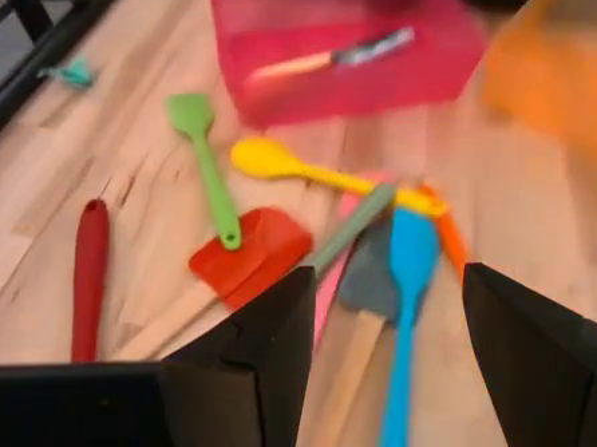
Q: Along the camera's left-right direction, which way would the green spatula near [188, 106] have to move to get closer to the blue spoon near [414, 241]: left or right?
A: right
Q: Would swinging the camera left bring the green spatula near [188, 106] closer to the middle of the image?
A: yes
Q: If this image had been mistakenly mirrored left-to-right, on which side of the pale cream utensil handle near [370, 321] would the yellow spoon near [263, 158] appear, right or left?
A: right
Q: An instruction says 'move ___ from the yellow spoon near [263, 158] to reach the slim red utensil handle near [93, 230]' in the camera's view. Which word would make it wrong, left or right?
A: right
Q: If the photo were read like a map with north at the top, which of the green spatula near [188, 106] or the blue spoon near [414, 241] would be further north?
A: the green spatula
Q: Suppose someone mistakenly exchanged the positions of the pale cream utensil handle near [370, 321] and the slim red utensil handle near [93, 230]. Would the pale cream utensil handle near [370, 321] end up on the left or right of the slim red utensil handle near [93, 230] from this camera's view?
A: left
